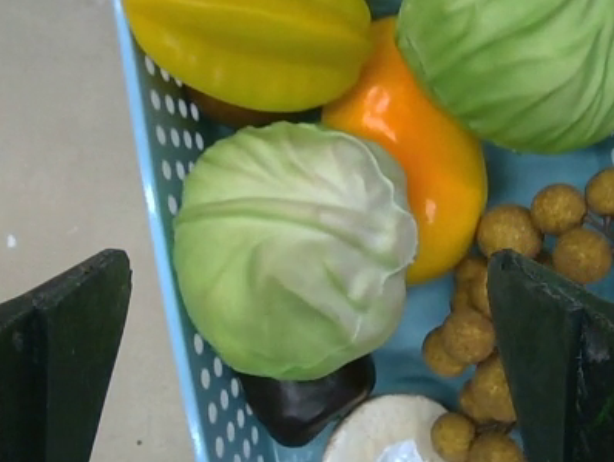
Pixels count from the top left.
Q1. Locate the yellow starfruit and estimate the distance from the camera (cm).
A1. x=249, y=22, 22.0 cm

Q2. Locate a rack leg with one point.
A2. Not in view

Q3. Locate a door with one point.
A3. Can't see any door

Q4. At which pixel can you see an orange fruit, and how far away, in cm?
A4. x=428, y=152, 25.2 cm

